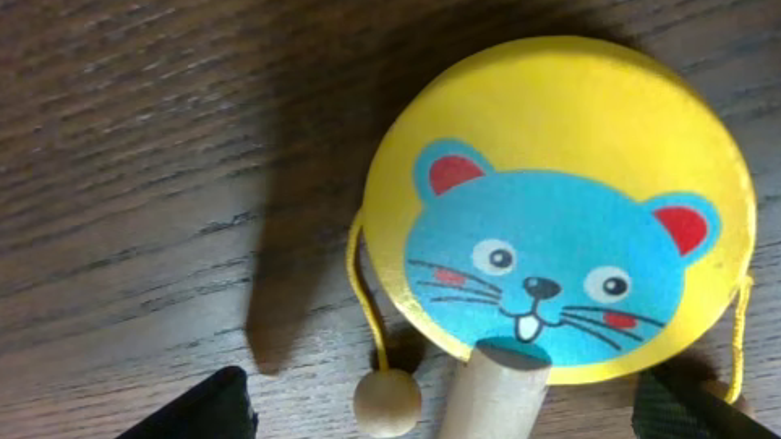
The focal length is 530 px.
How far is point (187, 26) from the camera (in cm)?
7.0
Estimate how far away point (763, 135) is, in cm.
7.2
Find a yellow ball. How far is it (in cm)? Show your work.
Position in the image: (388, 397)
Edges: (387, 371), (387, 438)
Size in the image = 438 - 371 = 67 px
True size ≈ 1.2 cm
Distance from the camera = focal length * true size / size in the image = 530 * 1.2 / 67 = 9.5 cm
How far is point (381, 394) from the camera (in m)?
0.094
